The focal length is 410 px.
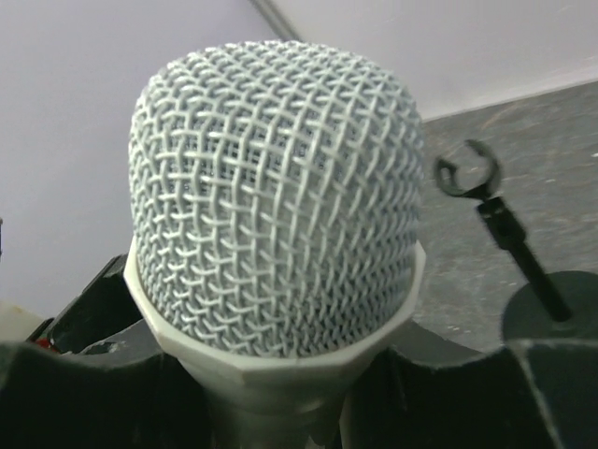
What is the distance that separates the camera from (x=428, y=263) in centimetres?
54.6

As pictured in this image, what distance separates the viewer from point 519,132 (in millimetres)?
603

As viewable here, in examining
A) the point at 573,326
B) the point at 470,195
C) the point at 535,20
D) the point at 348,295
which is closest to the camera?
the point at 348,295

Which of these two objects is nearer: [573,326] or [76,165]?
[573,326]

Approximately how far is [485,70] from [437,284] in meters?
0.400

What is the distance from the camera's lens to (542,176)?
1.695ft

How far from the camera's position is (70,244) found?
25.78 inches

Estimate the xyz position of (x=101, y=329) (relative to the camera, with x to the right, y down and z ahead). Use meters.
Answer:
(-0.092, 0.049, 0.183)

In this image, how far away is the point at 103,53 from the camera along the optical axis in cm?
67.1

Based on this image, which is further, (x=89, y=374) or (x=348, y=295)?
(x=348, y=295)

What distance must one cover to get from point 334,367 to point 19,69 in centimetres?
74.5

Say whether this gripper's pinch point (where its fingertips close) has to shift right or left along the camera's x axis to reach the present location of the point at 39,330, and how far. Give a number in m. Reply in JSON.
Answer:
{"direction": "left", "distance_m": 0.104}

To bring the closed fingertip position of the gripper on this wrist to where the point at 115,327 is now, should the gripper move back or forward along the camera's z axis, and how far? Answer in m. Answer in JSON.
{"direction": "forward", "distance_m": 0.040}

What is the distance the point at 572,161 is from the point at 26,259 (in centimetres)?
78.7

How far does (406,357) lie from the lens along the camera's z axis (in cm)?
6.9

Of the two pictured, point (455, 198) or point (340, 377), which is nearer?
point (340, 377)

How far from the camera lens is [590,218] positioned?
43.5 centimetres

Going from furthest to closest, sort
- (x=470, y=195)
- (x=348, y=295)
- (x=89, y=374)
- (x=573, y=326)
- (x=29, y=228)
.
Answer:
1. (x=29, y=228)
2. (x=573, y=326)
3. (x=470, y=195)
4. (x=348, y=295)
5. (x=89, y=374)

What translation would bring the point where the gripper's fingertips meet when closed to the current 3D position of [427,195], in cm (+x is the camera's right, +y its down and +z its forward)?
(21.0, -6.2, 49.7)

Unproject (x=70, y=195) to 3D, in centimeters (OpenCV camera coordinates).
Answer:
(-37.9, -4.9, 65.2)

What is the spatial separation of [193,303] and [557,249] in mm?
473

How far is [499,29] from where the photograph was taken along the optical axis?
620 mm

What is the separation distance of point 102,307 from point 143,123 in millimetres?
155

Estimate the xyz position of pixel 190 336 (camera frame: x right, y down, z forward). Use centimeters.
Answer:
(-1.7, 1.8, 6.4)

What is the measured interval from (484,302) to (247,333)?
1.470 ft

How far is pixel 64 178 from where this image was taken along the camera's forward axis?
64.7cm

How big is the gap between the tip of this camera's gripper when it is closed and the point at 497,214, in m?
0.216
